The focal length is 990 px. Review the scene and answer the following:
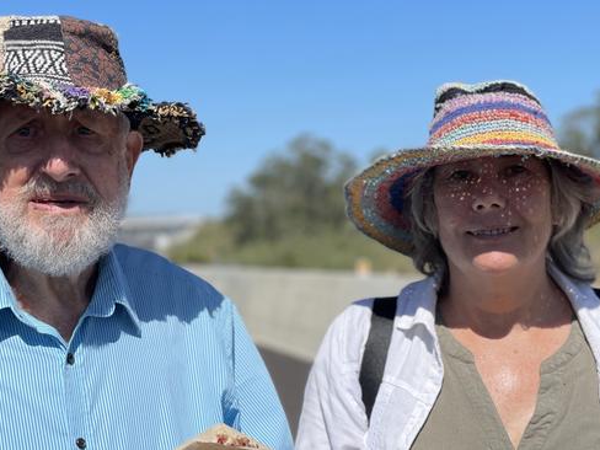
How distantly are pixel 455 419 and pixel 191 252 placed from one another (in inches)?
1327

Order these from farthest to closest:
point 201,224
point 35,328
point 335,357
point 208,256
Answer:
point 201,224 > point 208,256 > point 335,357 > point 35,328

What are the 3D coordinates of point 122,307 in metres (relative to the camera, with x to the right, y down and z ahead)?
(-0.57, 0.27, 3.18)

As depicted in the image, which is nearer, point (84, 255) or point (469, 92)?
point (84, 255)

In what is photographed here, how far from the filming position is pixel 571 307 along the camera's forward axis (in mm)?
3666

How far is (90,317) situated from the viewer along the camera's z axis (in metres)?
3.09

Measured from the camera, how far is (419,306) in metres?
3.61

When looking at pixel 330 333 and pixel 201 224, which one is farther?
pixel 201 224

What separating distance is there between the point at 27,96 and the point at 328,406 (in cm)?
149

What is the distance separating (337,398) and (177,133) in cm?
108

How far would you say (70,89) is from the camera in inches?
113

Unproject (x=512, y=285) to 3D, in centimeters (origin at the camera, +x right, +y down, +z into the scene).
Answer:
(75, 22, 356)

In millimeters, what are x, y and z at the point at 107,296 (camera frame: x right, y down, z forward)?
(-616, 230, 3165)

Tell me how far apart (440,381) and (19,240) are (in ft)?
4.84

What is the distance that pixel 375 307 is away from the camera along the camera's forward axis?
12.0 feet

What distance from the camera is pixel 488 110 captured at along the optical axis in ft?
11.6

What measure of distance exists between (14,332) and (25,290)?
0.67 feet

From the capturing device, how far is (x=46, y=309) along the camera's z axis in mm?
3088

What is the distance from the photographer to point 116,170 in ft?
10.3

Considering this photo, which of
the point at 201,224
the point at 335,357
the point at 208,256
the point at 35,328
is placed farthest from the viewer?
the point at 201,224

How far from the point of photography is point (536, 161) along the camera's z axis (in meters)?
3.53

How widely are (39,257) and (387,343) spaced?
127 cm
